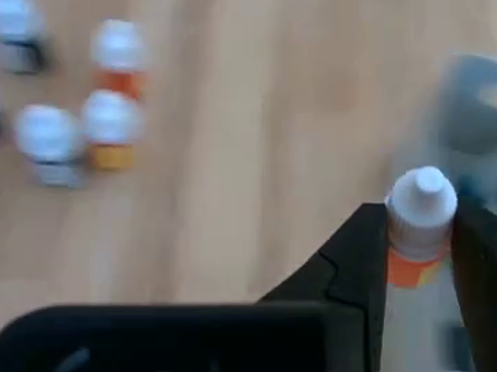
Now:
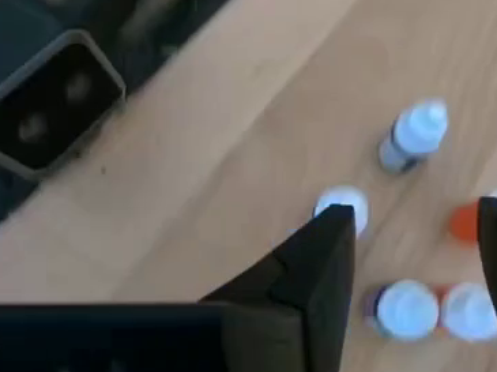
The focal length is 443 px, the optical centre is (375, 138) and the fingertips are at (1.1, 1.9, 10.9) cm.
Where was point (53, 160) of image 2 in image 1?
out of view
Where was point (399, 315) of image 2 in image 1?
[36, 138]
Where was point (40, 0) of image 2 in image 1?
out of view
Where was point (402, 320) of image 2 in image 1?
[41, 141]
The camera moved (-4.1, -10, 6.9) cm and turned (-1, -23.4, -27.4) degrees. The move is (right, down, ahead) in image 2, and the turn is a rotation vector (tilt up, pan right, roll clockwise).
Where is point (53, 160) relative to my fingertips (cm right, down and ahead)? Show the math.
Match in image 1: out of view, so can't triangulate
Estimated depth: about 14.9 cm
Right of the camera: about -11.0 cm
Down from the camera: about 0.7 cm
From the fingertips = (right, down, depth) - fingertips = (-11.0, 0.7, 14.9) - (1.1, 1.9, 10.9) = (-12.1, -1.2, 4.0) cm
Would the fingertips close on that exact spot? no
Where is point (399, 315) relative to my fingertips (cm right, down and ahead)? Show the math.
Match in image 1: (36, 138)
Lens distortion: small
Corrected for the turn = (36, 138) rotated by (1, 23.4, 27.4) degrees = (290, 40)
Shift in y = 40 - 315 = -275 px
Pixels from centre = 40 - 138 = -98 px
Depth = (focal length * move down - pixels from centre * move ahead) / shift = (443 * (-10) - (-98) * 6.9) / (-275) = (-4430 - (-676.2)) / (-275) = -3753.8 / (-275) = 13.7 cm
Right of the camera = (x - centre x) * depth / focal length = (399 - 375) * 13.7 / 443 = 0.7 cm
Down from the camera = (y - centre y) * depth / focal length = (315 - 138) * 13.7 / 443 = 5.5 cm
From the fingertips = (right, down, depth) - fingertips = (0.7, 5.5, 13.7) - (1.1, 1.9, 10.9) = (-0.4, 3.6, 2.8) cm
Would the fingertips close on that exact spot? no
